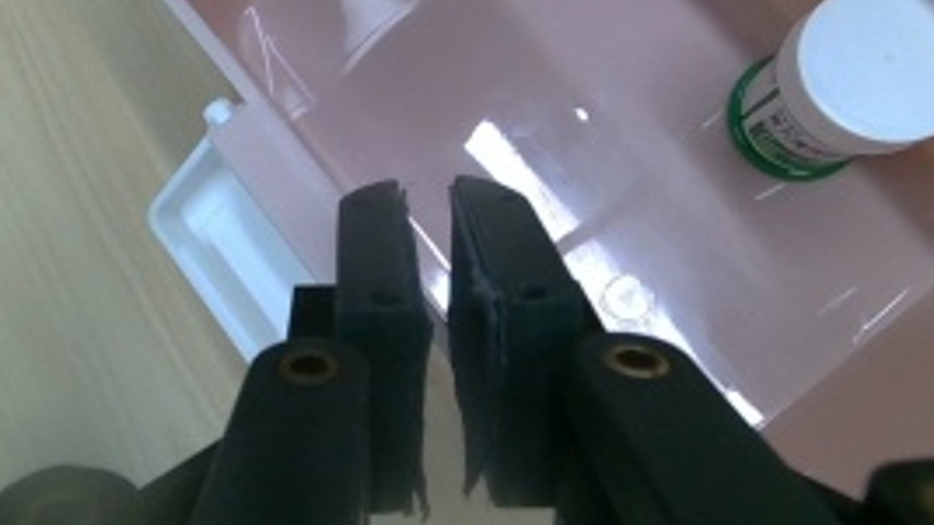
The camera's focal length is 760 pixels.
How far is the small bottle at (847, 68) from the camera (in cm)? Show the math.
True span ≈ 3.9 cm
Endpoints: (822, 0), (878, 151)
Span in pixels = √((878 - 822)² + (151 - 0)²) = 161 px
Distance = focal length · true span / span in pixels = 760 · 3.9 / 161 = 18.4 cm
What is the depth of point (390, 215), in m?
0.095
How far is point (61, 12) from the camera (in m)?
0.275
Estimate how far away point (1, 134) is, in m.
0.268
